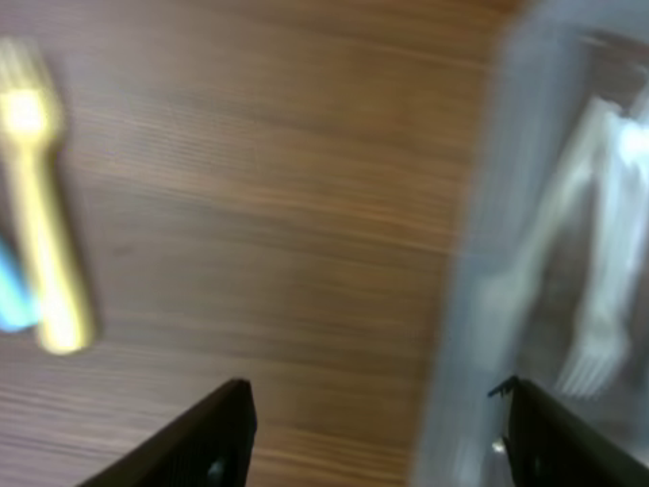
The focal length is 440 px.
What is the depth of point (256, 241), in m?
0.245
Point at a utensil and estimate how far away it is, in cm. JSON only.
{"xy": [22, 103], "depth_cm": 22.3}
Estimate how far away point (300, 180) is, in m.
0.245
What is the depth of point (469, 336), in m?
0.263
